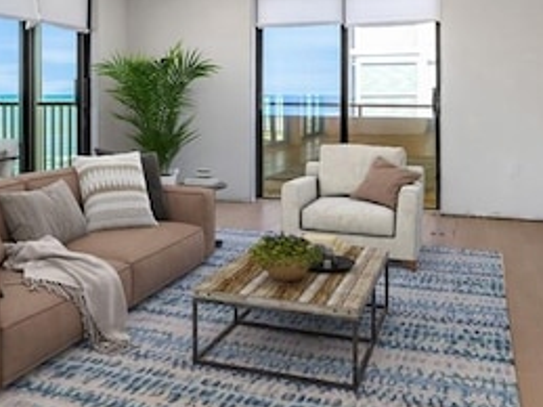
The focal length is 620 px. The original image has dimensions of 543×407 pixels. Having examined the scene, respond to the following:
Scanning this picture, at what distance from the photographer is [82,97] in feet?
22.4

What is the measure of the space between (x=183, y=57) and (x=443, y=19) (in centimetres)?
287

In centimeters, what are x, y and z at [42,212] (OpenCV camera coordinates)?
(-127, 4, 337)

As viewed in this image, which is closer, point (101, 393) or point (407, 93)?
point (101, 393)

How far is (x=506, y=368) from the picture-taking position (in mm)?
2937

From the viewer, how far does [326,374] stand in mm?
2838

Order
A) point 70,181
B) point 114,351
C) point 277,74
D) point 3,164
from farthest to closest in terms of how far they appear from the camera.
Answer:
point 277,74 > point 3,164 > point 70,181 > point 114,351

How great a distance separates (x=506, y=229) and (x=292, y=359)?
3576 millimetres

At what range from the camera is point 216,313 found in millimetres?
3513

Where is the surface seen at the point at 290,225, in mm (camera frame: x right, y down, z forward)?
(129, 143, 4617)

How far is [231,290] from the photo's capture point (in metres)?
2.85

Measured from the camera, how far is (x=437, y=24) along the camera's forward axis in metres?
6.45

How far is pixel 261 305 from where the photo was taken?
2723 millimetres

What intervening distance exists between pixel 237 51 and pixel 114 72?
1454mm

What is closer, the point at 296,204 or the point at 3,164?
the point at 296,204

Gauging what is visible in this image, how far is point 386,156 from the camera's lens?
194 inches

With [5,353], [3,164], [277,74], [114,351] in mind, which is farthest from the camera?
[277,74]

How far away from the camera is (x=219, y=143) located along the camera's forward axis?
7.29m

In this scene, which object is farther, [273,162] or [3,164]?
[273,162]

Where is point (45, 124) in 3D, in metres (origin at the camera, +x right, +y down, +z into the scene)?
(-2.45, -0.86, 6.46)

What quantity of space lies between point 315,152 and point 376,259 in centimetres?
402

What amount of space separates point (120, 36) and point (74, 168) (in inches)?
147

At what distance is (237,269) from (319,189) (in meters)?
2.01
